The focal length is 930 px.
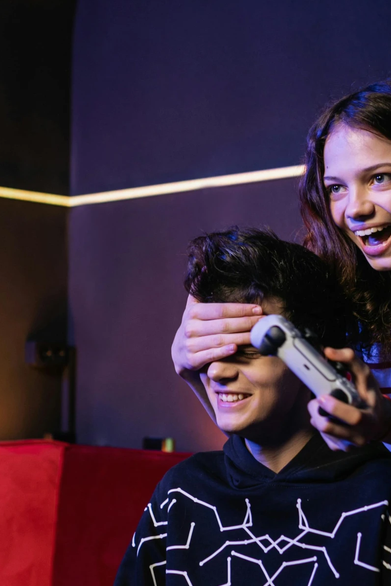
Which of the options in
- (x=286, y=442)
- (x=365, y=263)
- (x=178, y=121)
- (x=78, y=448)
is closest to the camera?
(x=286, y=442)

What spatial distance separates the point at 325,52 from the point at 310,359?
60.2 inches

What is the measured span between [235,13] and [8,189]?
85 cm

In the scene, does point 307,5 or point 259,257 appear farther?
point 307,5

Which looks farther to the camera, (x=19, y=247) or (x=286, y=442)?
(x=19, y=247)

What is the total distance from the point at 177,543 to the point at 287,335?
431mm

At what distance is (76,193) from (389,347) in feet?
5.69

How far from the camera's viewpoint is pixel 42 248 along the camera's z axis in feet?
9.66

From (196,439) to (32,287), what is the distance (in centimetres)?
72

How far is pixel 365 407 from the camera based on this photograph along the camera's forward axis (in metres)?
1.01

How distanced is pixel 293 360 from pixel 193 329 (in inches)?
10.5

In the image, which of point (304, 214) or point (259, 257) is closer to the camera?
point (259, 257)

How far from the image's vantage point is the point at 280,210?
2.45 m

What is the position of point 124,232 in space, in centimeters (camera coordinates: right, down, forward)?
(-21, -18, 285)

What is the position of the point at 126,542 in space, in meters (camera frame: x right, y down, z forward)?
(-0.15, 0.53, 1.93)

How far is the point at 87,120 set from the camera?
3.00 m

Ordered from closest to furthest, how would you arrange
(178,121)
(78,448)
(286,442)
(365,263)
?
(286,442)
(365,263)
(78,448)
(178,121)

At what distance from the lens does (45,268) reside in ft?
9.67

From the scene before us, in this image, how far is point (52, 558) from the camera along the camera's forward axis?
2138 mm

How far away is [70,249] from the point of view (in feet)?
9.90

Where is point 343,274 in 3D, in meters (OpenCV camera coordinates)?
(0.24, -0.03, 1.48)

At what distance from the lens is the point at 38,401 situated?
2916 millimetres

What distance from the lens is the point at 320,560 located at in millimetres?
1180
